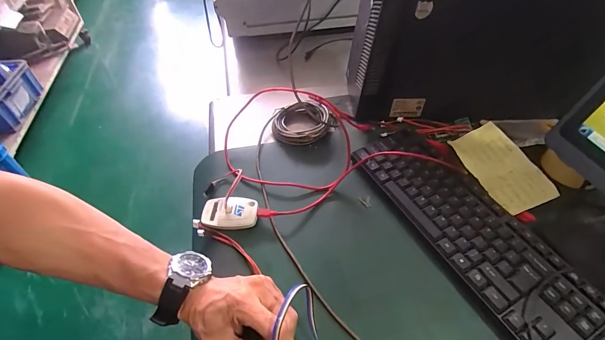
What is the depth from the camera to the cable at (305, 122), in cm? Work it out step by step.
Edge pixels: (271, 122), (331, 122)
True size across the view ≈ 10.6 cm
Size in pixels = 331 - 271 = 60 px
Focal length ≈ 320 px
Depth = focal length × true size / size in pixels = 320 × 10.6 / 60 = 56.5 cm
